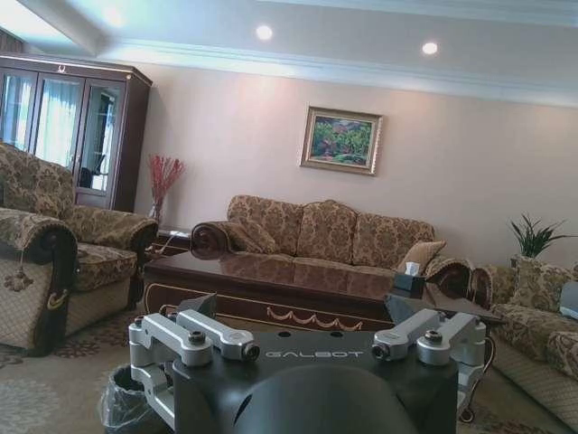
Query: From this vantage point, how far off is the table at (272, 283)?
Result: about 1.67 m
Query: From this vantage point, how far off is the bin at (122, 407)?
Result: about 1.03 m
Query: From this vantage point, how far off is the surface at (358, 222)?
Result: about 3.49 m
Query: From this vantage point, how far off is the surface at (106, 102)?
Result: about 3.63 m
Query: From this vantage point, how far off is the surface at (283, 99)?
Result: about 3.83 m
